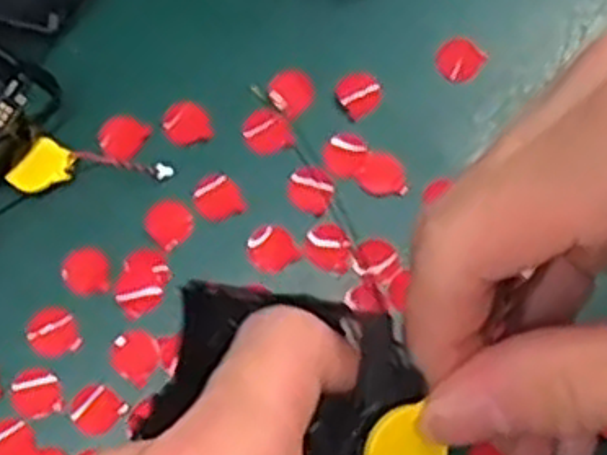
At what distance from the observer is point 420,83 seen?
37.9 cm

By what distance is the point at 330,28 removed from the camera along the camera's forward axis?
15.11 inches

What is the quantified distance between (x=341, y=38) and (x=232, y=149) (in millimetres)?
59

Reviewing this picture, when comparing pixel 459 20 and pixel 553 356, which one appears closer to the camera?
pixel 553 356

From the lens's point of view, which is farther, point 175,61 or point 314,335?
point 175,61

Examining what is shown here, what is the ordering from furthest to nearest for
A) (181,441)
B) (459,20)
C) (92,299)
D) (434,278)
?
(459,20) → (92,299) → (434,278) → (181,441)

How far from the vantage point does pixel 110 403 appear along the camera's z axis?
34.2 centimetres

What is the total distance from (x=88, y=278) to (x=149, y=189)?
0.037 metres

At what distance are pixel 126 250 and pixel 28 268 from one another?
0.034 metres

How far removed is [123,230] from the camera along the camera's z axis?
0.359 meters

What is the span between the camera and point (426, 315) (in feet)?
0.696

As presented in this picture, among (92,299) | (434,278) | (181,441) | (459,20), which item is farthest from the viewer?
(459,20)

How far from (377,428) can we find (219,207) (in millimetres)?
163

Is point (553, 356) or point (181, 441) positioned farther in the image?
point (553, 356)

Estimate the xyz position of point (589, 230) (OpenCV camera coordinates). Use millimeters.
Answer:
(51, 0, 190)

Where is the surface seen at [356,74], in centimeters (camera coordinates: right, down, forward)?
(1.9, -5.6, 37.8)

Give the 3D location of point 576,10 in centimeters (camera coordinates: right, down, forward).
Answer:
(10.2, -8.1, 39.3)

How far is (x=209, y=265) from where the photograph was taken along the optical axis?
35.8 cm

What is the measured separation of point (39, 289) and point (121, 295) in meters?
0.028

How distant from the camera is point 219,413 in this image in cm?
18.0

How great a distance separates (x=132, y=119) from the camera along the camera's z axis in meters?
0.369

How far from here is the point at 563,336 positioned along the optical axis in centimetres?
21.0

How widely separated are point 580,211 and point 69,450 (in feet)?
0.687
